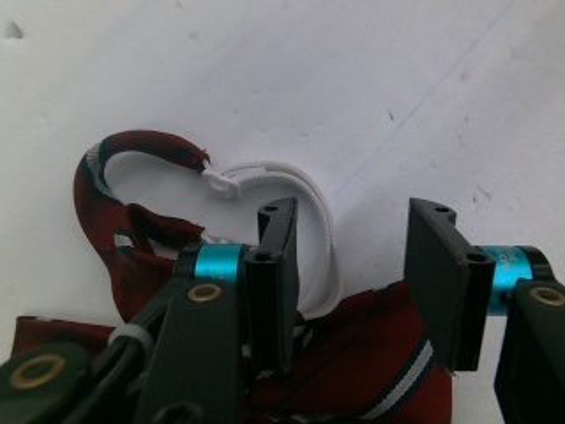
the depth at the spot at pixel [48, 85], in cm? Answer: 13.3 cm
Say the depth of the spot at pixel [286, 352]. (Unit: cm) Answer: 7.4 cm
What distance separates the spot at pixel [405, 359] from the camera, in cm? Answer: 10.6 cm
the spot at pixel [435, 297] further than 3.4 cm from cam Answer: Yep
